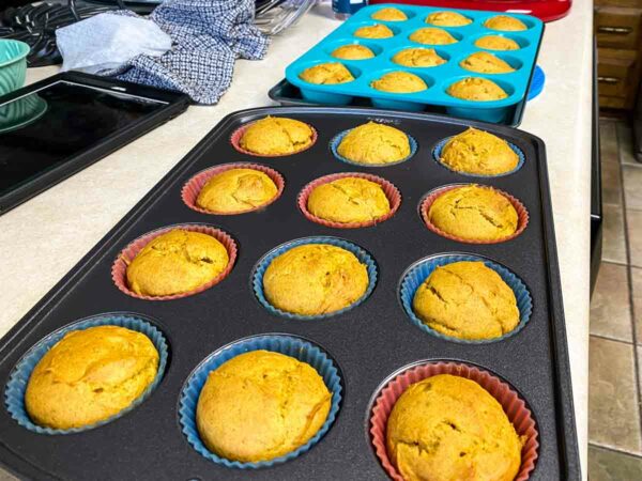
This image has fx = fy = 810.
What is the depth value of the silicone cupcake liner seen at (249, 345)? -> 0.369 m
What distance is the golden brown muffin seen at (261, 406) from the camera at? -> 0.340 m
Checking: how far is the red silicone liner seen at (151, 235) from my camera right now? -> 0.432 m
